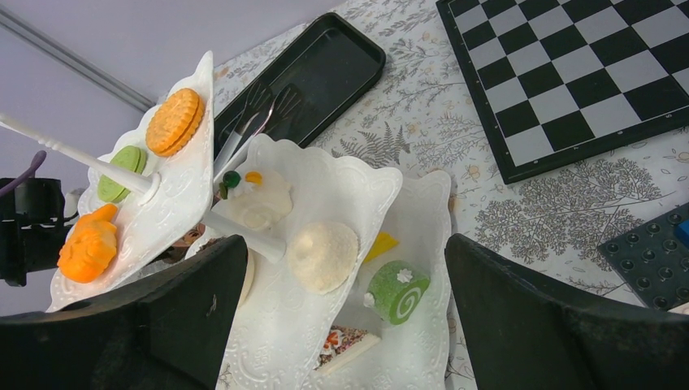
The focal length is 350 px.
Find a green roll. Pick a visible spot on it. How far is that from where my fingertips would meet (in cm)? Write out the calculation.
Where the fingertips would meet: pixel (345, 242), depth ≈ 14.9 cm
Green roll: pixel (398, 286), depth ≈ 33.0 cm
Ahead = object depth − fingertip depth = 33.0 − 14.9 = 18.1 cm
Right of the fingertips ≈ 4.8 cm
Down from the fingertips ≈ 6.4 cm
Straight-line distance = √(ahead² + right² + down²) = √(18.1² + 4.8² + 6.4²) = 19.8 cm
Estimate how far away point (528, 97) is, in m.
0.37
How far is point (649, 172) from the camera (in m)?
0.30
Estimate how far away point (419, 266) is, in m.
0.37
